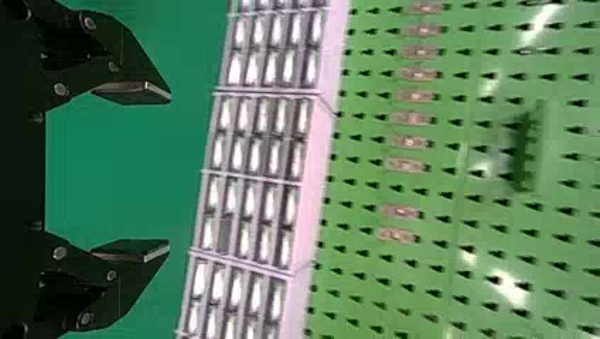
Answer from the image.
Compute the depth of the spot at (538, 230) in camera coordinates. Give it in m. 0.553
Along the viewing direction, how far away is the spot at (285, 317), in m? 0.542
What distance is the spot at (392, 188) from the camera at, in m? 0.651
